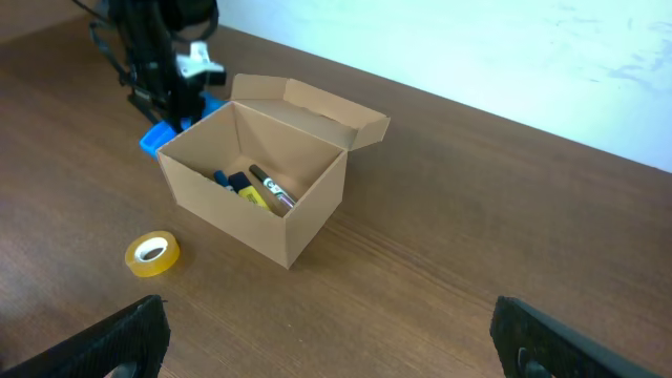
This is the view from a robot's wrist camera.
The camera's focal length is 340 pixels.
Ignoring sideways offset, the yellow highlighter is ahead of the fingertips along the tool axis by 384 millimeters.
The horizontal offset in the image from the tool tip to the yellow highlighter is 140 millimeters left.
